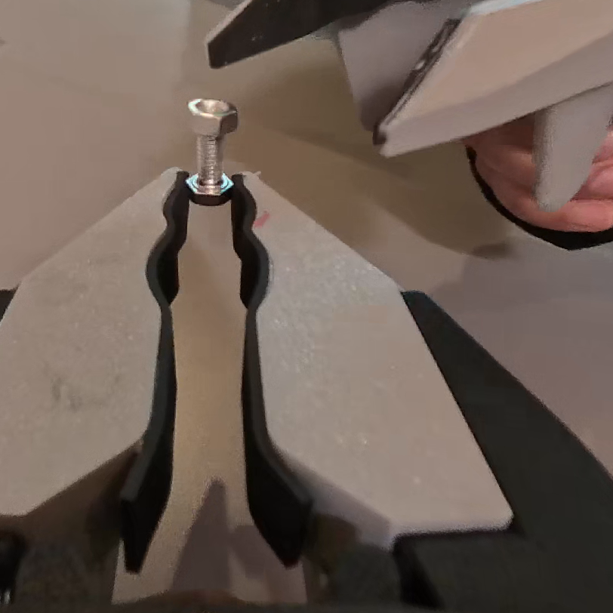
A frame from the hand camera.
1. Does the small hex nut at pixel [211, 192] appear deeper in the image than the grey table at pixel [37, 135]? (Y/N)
N
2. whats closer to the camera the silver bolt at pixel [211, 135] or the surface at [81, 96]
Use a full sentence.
Between the silver bolt at pixel [211, 135] and the surface at [81, 96], the lens is nearest to the silver bolt at pixel [211, 135].
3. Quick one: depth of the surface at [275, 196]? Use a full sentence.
The image puts the surface at [275, 196] at a depth of 11.8 centimetres.
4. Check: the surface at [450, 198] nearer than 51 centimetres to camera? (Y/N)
Y
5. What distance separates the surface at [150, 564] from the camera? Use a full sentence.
The estimated depth of the surface at [150, 564] from the camera is 18.6 centimetres.
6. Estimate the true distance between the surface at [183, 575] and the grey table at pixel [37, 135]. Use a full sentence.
The grey table at pixel [37, 135] lies at a distance from the surface at [183, 575] of about 21.4 centimetres.
